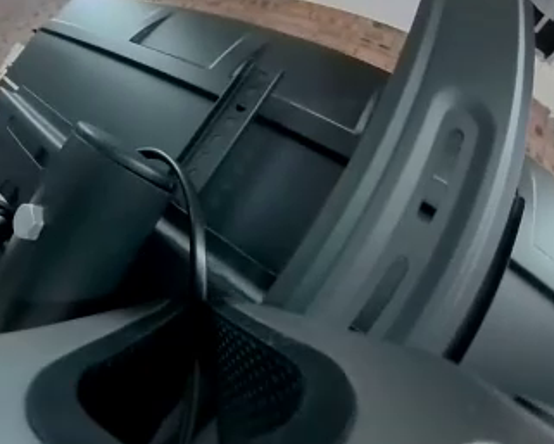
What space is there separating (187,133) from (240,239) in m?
0.10

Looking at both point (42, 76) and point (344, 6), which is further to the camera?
point (344, 6)

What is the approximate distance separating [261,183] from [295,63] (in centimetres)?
12.9

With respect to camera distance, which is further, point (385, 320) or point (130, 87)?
point (130, 87)

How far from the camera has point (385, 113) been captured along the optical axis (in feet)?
0.35

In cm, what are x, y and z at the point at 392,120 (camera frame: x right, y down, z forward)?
(5.1, -4.1, 10.7)

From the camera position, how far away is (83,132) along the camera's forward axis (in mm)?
73

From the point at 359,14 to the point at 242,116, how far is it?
1.16 meters

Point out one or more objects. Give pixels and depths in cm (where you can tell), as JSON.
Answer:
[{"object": "thin black cable", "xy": [194, 241]}, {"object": "dark post", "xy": [80, 241], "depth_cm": 6.8}]

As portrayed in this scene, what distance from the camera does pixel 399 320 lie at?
103mm

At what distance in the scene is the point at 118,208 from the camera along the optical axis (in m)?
0.07

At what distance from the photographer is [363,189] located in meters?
0.11

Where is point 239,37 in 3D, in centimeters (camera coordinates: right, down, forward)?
(-3.2, -19.8, 23.7)

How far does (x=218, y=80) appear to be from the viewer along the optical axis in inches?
8.63

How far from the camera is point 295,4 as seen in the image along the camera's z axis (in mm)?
962

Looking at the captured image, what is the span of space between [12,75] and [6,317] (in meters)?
0.44

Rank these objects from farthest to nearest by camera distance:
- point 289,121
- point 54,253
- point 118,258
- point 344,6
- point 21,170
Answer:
point 344,6 → point 289,121 → point 21,170 → point 118,258 → point 54,253

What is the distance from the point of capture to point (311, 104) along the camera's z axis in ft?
0.71
